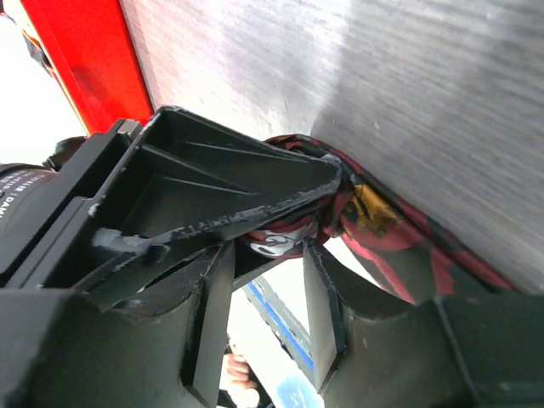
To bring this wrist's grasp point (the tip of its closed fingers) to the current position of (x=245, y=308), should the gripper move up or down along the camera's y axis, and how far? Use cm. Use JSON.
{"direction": "down", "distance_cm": 13.1}

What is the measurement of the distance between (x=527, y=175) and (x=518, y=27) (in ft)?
0.118

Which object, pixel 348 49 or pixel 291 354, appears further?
pixel 291 354

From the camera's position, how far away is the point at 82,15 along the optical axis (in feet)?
0.945

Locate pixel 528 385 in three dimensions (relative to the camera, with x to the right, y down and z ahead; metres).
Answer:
(0.023, 0.016, 0.030)

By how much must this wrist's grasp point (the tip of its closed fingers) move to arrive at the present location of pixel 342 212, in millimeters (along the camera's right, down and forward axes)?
(34, -14, 1)

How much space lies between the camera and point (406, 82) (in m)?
0.101

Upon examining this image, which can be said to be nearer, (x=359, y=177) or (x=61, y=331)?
(x=61, y=331)

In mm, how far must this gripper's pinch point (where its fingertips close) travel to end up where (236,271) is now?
20

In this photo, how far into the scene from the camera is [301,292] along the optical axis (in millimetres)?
266

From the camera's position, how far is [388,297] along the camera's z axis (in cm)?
7.9

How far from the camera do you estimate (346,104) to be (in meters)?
0.127

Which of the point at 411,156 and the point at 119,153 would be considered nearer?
the point at 411,156

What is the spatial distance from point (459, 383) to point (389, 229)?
0.103 meters

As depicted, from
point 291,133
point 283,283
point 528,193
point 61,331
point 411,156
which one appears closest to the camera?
point 61,331

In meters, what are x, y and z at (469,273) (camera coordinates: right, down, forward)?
(0.065, 0.023, 0.110)

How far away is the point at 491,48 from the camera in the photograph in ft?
0.257

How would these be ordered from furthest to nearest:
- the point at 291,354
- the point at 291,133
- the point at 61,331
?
1. the point at 291,354
2. the point at 291,133
3. the point at 61,331

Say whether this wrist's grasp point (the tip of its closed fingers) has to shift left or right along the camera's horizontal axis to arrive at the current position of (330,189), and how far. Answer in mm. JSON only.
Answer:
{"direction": "right", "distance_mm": 26}

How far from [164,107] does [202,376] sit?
0.343 feet

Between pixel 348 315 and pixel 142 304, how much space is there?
0.138 ft

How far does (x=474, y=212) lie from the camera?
0.103 meters

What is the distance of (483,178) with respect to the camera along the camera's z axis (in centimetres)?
9.5

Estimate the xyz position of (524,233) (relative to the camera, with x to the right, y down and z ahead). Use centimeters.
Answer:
(7.1, 0.8, 9.2)

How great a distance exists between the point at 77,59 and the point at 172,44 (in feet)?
0.391

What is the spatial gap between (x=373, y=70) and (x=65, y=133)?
0.805 meters

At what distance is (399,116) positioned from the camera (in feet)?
0.359
